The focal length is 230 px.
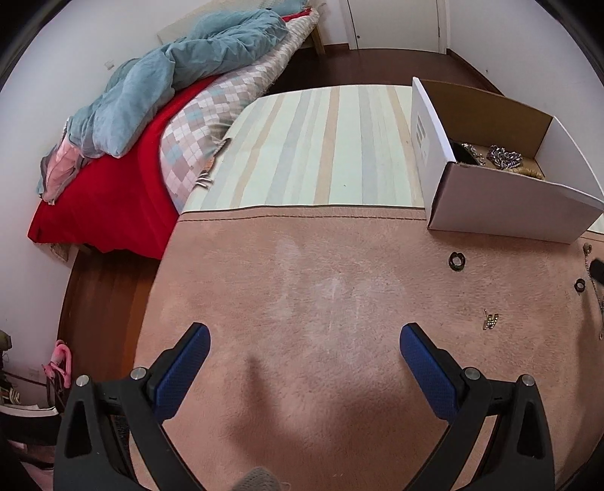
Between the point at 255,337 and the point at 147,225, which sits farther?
the point at 147,225

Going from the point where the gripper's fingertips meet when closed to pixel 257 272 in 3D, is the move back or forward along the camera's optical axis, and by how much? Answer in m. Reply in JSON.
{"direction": "forward", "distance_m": 0.049}

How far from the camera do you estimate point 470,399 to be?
0.050m

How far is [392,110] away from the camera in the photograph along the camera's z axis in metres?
0.231

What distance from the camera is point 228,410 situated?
136 millimetres

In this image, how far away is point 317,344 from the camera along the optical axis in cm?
14.6

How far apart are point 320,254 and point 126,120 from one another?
1.241 ft

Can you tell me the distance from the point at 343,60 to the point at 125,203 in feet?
6.093

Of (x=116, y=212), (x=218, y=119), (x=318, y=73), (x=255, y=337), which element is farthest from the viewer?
(x=318, y=73)

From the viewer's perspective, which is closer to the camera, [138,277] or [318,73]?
[138,277]

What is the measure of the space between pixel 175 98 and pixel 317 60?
176.4 cm

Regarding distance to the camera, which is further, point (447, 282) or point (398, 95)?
point (398, 95)

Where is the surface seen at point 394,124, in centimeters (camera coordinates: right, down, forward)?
(10.4, -15.1, 21.9)

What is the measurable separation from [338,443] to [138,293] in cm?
99.9

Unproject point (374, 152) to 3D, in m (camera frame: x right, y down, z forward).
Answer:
(0.070, -0.103, 0.205)

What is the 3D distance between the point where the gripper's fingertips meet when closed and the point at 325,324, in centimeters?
2.7

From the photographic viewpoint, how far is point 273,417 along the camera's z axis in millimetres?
129

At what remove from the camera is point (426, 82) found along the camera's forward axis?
0.461 feet

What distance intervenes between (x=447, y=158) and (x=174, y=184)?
0.364m

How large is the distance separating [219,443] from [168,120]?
0.446 meters

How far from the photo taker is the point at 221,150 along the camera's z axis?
0.270 meters

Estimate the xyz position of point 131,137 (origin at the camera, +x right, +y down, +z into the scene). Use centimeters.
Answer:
(-27.7, -19.2, 25.8)

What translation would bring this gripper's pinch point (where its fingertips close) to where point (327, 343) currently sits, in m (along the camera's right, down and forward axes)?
(0.016, 0.022, 0.014)

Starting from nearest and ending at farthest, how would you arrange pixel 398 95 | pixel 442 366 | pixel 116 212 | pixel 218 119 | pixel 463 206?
1. pixel 442 366
2. pixel 463 206
3. pixel 398 95
4. pixel 218 119
5. pixel 116 212

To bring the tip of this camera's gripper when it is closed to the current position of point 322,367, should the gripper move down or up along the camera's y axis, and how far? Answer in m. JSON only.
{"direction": "down", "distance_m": 0.037}

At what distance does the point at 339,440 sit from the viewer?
0.371 ft

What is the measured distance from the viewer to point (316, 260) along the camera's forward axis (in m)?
0.172
